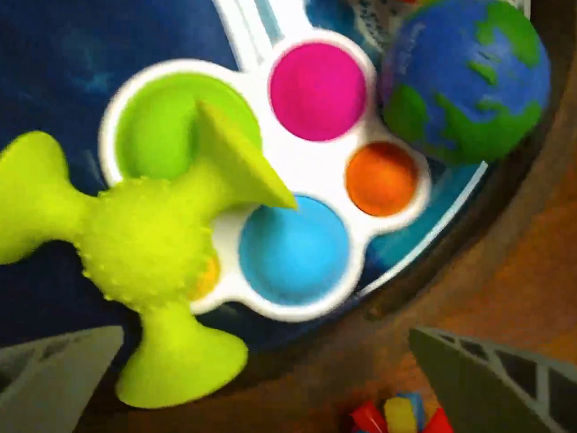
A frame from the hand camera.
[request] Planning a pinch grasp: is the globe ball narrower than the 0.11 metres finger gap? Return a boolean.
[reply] True
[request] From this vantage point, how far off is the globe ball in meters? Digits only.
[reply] 0.140
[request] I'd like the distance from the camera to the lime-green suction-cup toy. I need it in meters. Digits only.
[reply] 0.135
